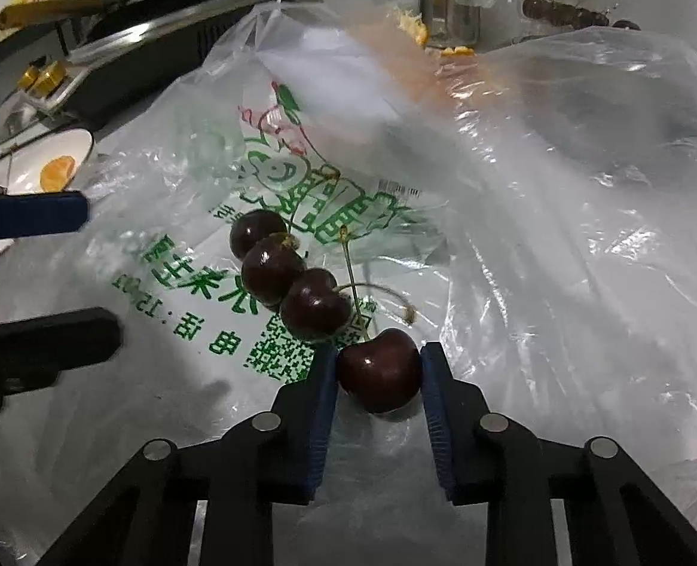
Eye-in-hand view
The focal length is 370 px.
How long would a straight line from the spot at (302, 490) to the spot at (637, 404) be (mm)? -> The distance is about 139 mm.
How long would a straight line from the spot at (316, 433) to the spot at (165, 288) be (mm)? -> The distance is about 127 mm.
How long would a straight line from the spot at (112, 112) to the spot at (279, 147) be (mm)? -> The distance is about 291 mm.
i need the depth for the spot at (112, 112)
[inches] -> 12.9 in from the camera.
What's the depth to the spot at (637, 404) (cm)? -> It's about 11.4 cm away.
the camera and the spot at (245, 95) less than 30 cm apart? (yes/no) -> yes
